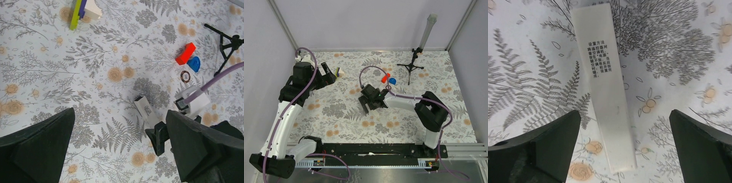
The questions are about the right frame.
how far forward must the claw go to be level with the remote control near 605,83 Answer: Along the tool axis, the remote control near 605,83 sits beyond the tool tip by 1.0cm.
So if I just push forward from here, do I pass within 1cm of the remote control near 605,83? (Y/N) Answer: N
